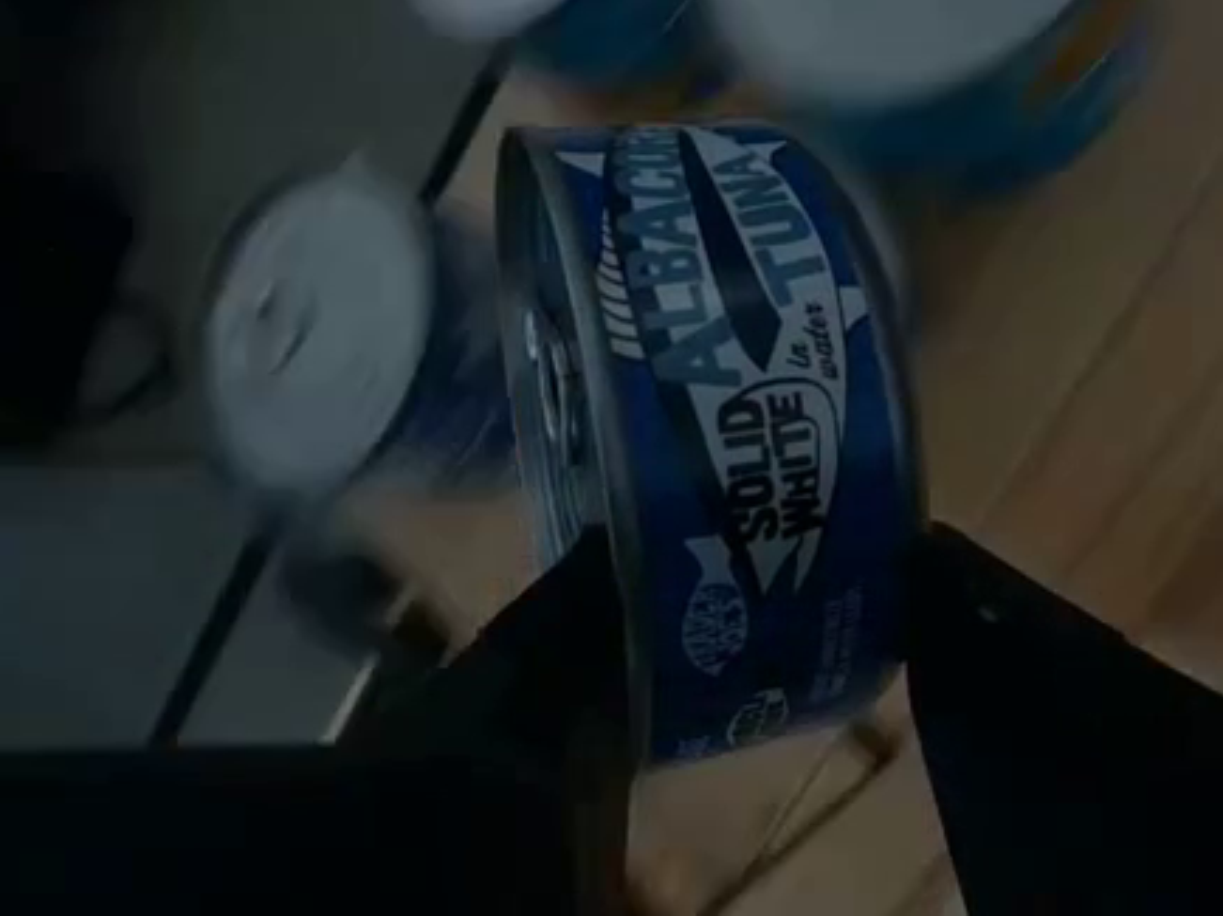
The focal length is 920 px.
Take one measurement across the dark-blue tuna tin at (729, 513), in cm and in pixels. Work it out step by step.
Actual span ≈ 6.9 cm
Opposite edges: (665, 129), (767, 740)
Span in pixels = √((767 - 665)² + (740 - 129)²) = 619 px
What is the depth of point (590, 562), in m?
0.091
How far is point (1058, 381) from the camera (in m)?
0.336
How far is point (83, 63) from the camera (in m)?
1.913
